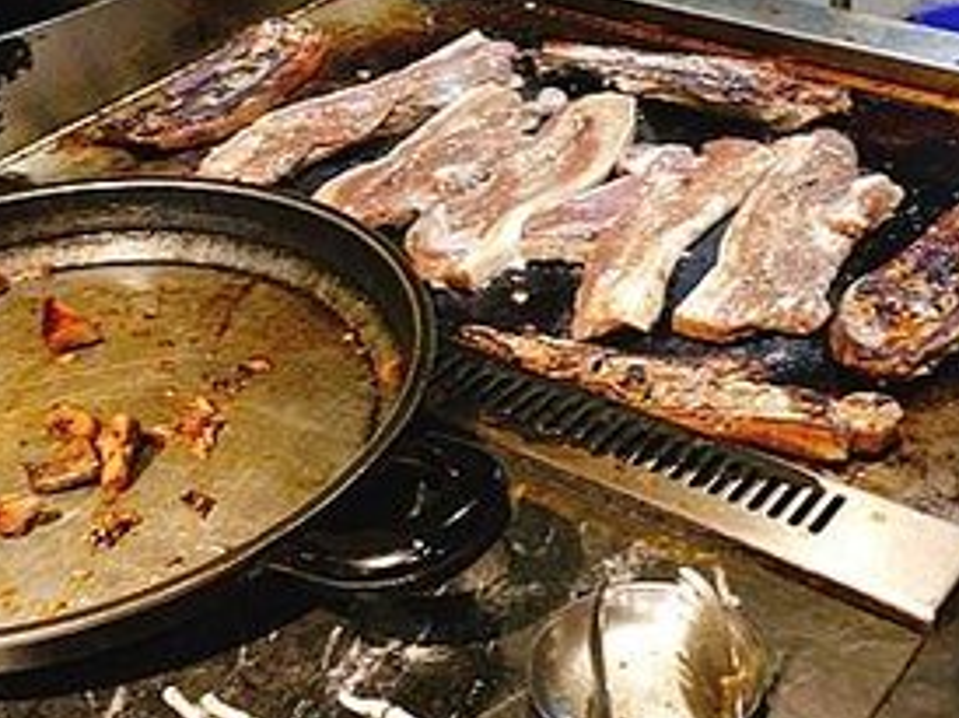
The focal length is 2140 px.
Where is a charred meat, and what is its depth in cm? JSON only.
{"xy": [708, 397], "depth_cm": 112.0}
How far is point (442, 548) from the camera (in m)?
0.975
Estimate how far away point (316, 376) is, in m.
1.141
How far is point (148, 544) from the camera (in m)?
1.037
